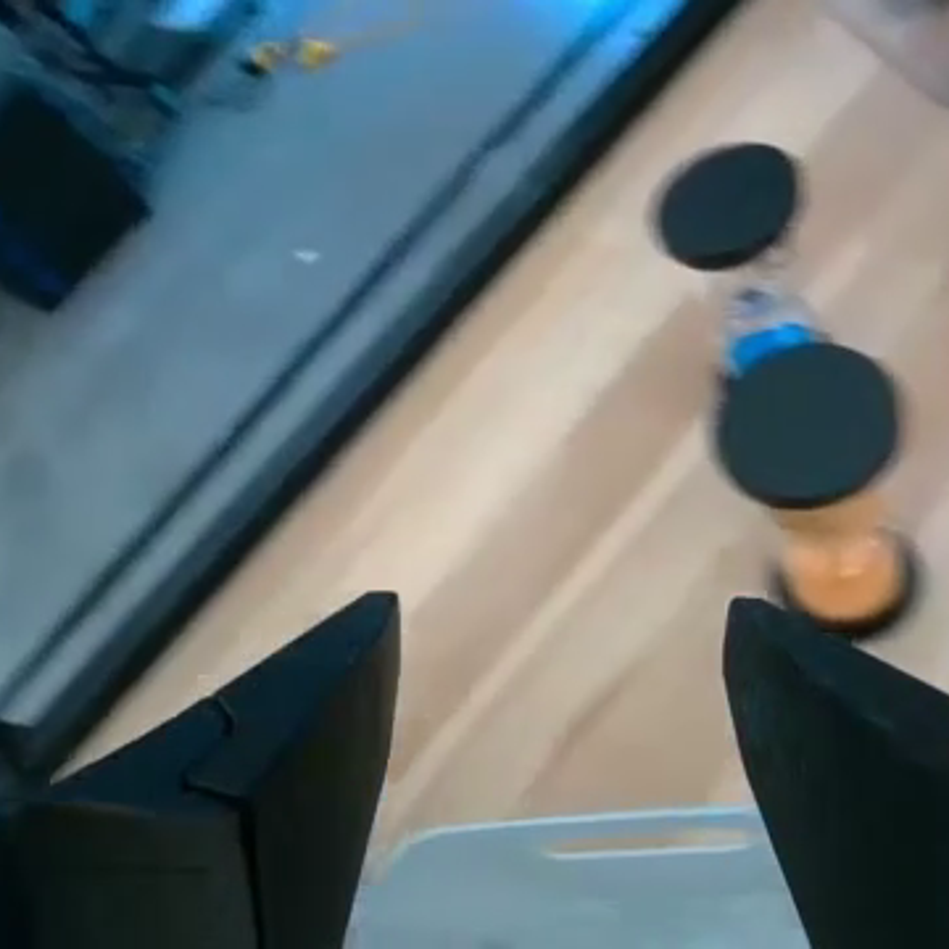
Viewed in portrait after a clockwise quarter-turn, does the dark round cap at (807, 412) lie toward the bottom or top?
Answer:
bottom
Which of the image's two halves, right or left, should you print if you want the dark round cap at (807, 412) in the print?
Answer:
right
